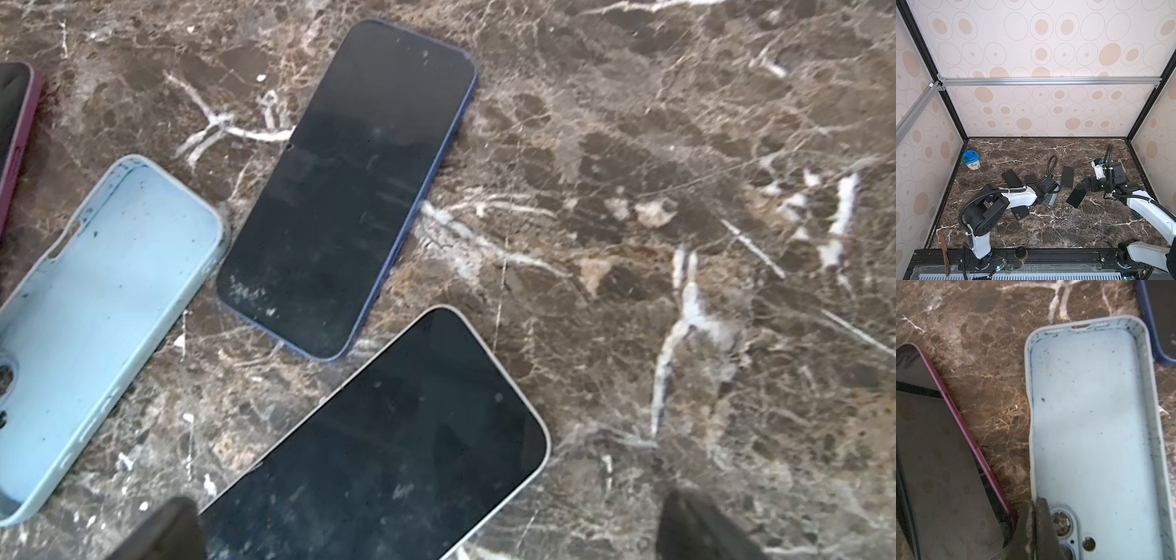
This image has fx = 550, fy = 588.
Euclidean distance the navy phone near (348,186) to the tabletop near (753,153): 6.9 inches.
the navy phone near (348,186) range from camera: 9.6 inches.
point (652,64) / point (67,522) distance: 12.5 inches.
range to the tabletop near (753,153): 9.0 inches.
